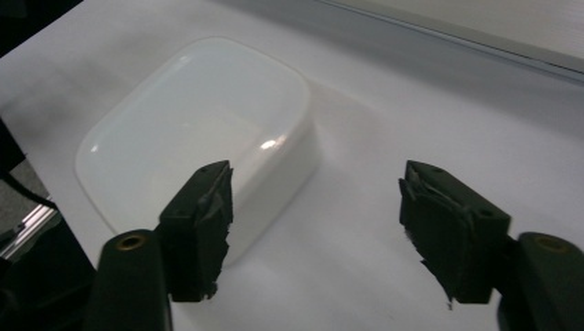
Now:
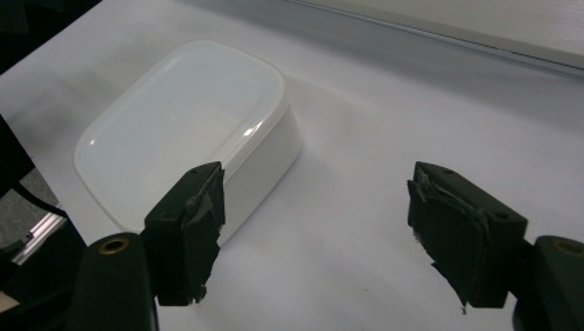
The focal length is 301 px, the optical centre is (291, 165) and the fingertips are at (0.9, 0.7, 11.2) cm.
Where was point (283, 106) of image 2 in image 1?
[306, 115]
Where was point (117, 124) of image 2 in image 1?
[123, 126]
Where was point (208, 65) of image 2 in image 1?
[224, 64]
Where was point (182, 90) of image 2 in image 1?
[195, 91]
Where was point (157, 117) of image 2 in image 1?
[167, 120]
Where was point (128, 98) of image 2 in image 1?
[136, 98]
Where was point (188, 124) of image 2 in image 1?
[201, 129]
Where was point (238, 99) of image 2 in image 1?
[258, 104]
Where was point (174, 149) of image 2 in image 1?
[185, 156]
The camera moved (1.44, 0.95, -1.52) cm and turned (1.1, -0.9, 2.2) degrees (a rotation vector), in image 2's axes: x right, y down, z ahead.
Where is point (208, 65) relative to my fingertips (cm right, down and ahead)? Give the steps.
In image 1: (224, 64)
Lens distortion: small
Corrected for the turn = (224, 64) rotated by (-1.1, 0.9, -2.2) degrees = (226, 73)
Parallax in x = 226 − 208 = 18 px
Pixels from centre = 226 − 291 = -65 px
Depth = (focal length × move right − pixels from centre × move ahead) / parallax = (301 × 1.44 − (-65) × (-1.52)) / 18 = (433.44 − 98.8) / 18 = 334.64 / 18 = 18.6 cm
Right of the camera = (x − centre x) × depth / focal length = (208 − 291) × 18.6 / 301 = -5.1 cm
Down from the camera = (y − centre y) × depth / focal length = (65 − 165) × 18.6 / 301 = -6.2 cm
Offset = (right, down, depth) − fingertips = (-5.1, -6.2, 18.6) − (0.9, 0.7, 11.2) = (-6.0, -6.9, 7.4) cm
Is that point where the fingertips would close? no
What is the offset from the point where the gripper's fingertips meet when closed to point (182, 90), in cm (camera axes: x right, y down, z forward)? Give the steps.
In image 1: (195, 91)
Lens distortion: small
Corrected for the turn = (195, 91) rotated by (-1.1, 0.9, -2.2) degrees = (198, 101)
Parallax in x = 198 − 182 = 16 px
Pixels from centre = 198 − 291 = -93 px
Depth = (focal length × move right − pixels from centre × move ahead) / parallax = (301 × 1.44 − (-93) × (-1.52)) / 16 = (433.44 − 141.36) / 16 = 292.08 / 16 = 18.3 cm
Right of the camera = (x − centre x) × depth / focal length = (182 − 291) × 18.3 / 301 = -6.6 cm
Down from the camera = (y − centre y) × depth / focal length = (90 − 165) × 18.3 / 301 = -4.6 cm
Offset = (right, down, depth) − fingertips = (-6.6, -4.6, 18.3) − (0.9, 0.7, 11.2) = (-7.5, -5.3, 7.1) cm
Is that point where the fingertips would close? no
